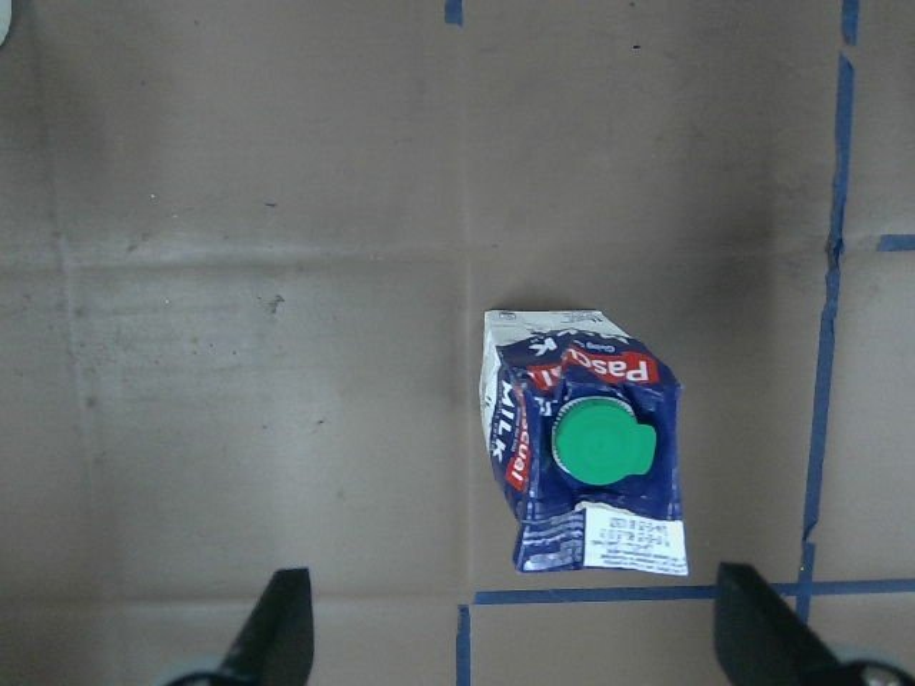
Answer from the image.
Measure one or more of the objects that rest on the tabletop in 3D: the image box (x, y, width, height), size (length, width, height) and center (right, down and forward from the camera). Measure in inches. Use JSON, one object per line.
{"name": "blue milk pouch", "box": [480, 310, 208, 266], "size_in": [3.3, 2.8, 7.7], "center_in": [1.9, 1.1, 13.2]}

